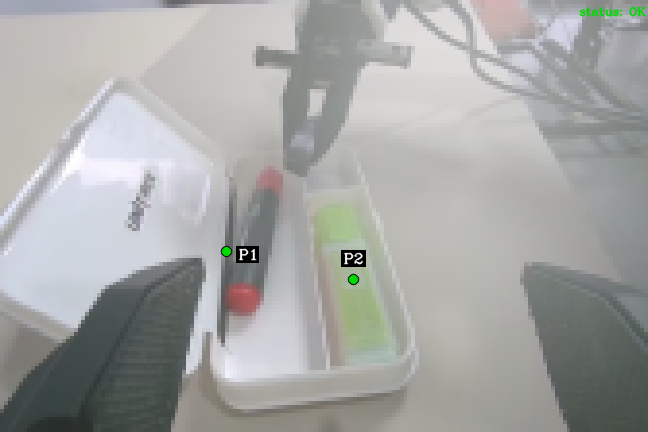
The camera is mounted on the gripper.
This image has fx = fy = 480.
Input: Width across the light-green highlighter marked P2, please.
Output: about 2.8 cm
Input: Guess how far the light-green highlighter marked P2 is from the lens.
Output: about 23.1 cm
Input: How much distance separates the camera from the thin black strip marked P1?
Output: about 26.3 cm
